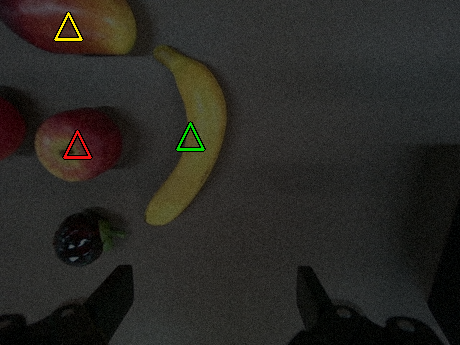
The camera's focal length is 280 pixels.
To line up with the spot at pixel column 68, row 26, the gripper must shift left.
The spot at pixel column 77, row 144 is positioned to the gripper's left.
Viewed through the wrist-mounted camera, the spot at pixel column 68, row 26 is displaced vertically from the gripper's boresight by 178 mm up.
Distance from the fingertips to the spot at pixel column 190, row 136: 145 mm.
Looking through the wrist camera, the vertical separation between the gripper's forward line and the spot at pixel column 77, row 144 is 83 mm up.
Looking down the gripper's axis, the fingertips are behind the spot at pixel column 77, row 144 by 94 mm.
